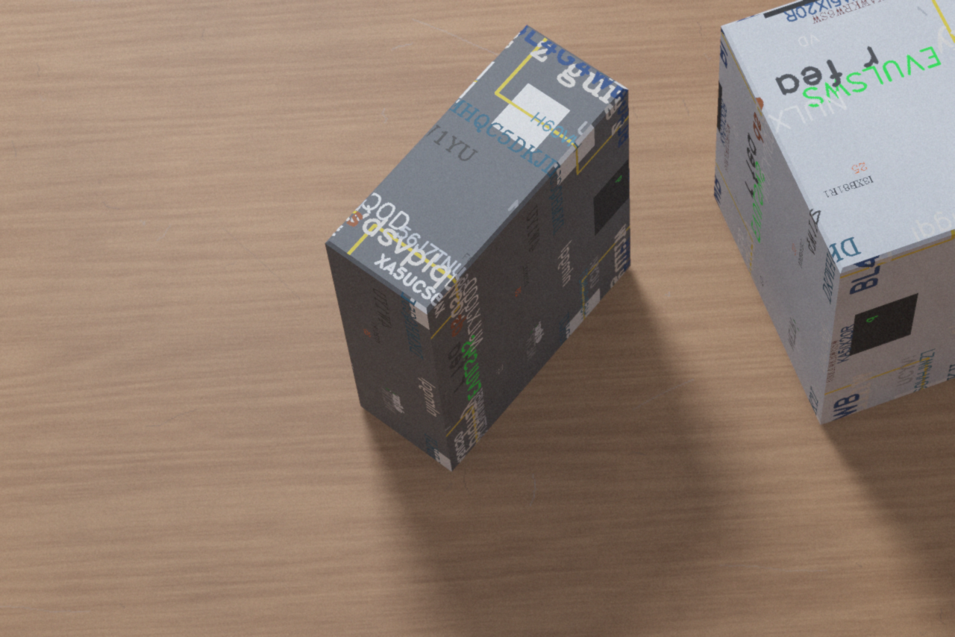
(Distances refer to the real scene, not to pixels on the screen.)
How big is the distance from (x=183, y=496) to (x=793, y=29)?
0.599ft

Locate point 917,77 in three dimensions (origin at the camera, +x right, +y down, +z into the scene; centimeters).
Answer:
(9.8, -5.3, 59.9)

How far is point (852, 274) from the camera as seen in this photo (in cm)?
58.1

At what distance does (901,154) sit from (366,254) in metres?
0.12

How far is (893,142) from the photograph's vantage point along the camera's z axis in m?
0.59

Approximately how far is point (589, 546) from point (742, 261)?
8.5cm

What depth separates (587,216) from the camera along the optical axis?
2.042 feet

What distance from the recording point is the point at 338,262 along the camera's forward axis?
0.59m

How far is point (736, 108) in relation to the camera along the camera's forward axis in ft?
2.04

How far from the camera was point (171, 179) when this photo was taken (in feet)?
2.26

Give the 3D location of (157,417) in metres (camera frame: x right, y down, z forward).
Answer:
(-0.078, 0.024, 0.658)

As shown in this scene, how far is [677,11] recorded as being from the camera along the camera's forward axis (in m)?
0.70

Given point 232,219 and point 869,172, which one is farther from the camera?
point 232,219

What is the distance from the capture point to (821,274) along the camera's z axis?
595 mm

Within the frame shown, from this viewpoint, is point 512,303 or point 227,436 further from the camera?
point 227,436

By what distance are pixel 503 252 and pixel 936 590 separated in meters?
0.13

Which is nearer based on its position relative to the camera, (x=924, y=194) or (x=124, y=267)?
(x=924, y=194)

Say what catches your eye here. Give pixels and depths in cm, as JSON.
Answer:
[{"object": "box", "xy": [486, 246], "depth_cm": 58.0}]
